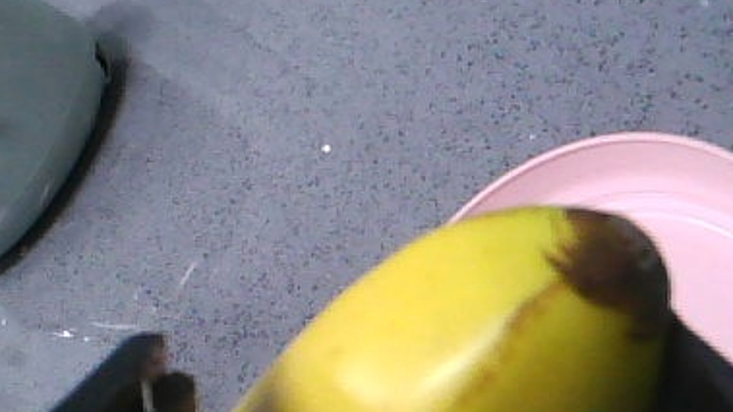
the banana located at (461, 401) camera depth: 9.5 centimeters
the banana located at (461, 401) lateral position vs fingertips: 0.4 centimeters right
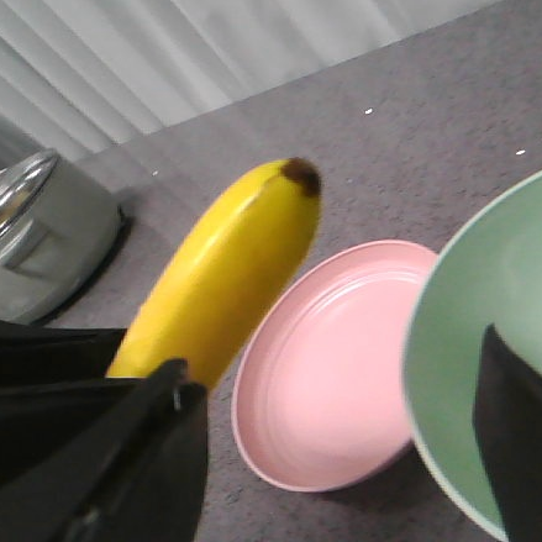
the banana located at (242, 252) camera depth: 20.6 centimeters
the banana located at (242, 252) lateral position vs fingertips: 3.2 centimeters left
